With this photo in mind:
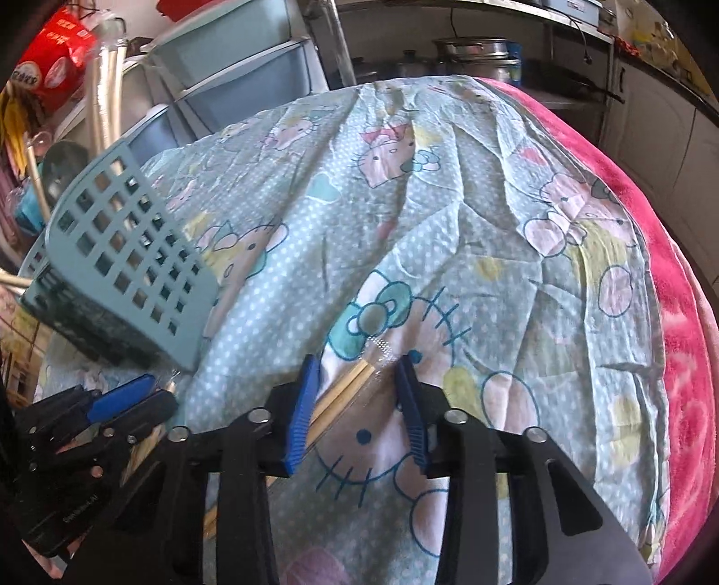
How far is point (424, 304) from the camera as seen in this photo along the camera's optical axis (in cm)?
12.6

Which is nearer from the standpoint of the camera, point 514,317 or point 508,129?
point 514,317

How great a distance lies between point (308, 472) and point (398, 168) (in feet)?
0.678

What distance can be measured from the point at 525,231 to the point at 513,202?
0.098ft

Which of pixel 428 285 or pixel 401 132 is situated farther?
pixel 401 132

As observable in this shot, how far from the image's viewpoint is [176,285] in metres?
0.136

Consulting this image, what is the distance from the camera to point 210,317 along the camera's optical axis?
0.529 ft

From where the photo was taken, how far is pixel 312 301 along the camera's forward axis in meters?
0.147

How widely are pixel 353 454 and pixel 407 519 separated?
0.119 feet

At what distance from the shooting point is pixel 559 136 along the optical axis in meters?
0.196

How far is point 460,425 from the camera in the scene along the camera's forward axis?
0.070 metres

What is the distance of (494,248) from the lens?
133 mm

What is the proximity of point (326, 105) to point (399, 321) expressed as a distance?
36.4 cm

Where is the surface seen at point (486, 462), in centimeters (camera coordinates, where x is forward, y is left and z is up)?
(5.5, -3.3, -4.2)

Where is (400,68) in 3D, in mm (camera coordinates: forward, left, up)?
(637, -136, 712)

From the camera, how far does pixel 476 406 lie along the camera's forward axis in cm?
10.0

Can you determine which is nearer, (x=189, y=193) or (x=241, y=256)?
(x=241, y=256)

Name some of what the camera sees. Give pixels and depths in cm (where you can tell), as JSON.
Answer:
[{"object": "pink blanket", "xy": [674, 315]}, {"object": "basket", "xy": [135, 270], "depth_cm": 10.5}]
